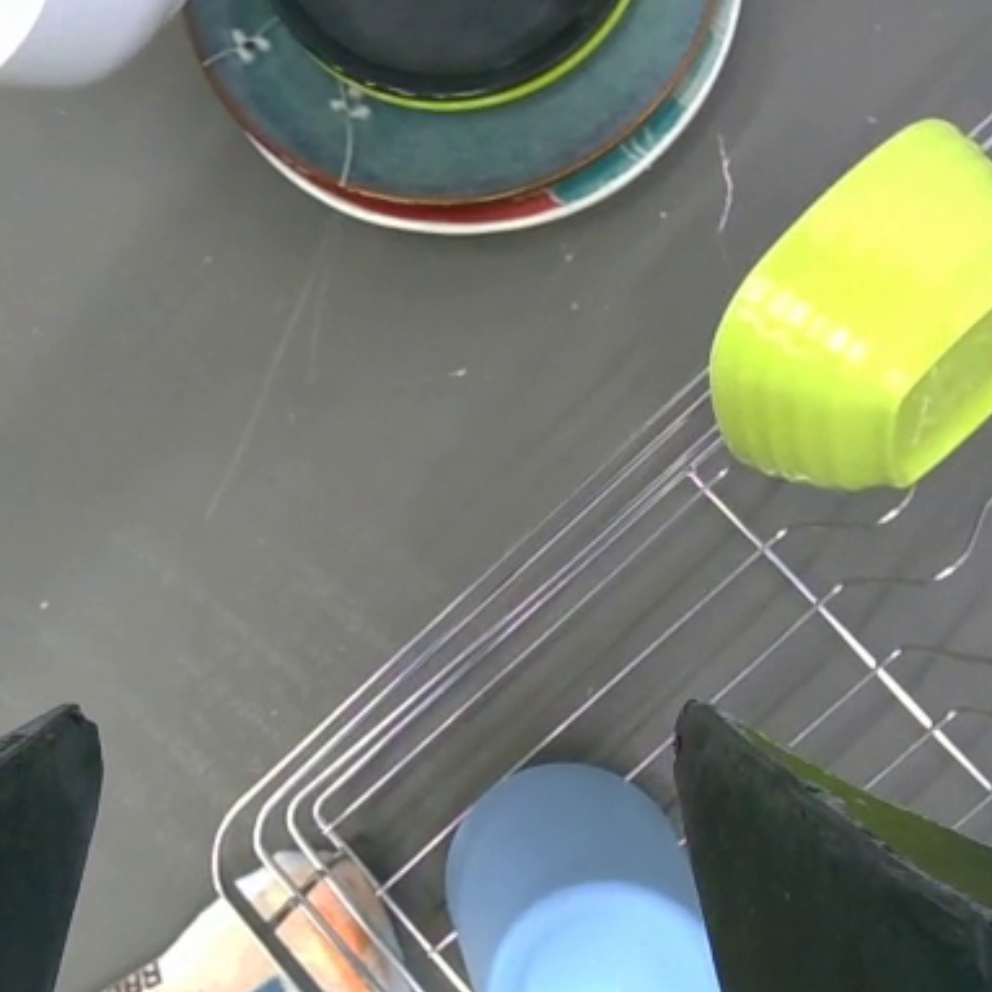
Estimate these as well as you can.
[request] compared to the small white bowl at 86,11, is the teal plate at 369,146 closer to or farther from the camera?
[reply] Farther.
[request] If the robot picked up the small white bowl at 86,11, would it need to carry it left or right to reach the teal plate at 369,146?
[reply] Right.
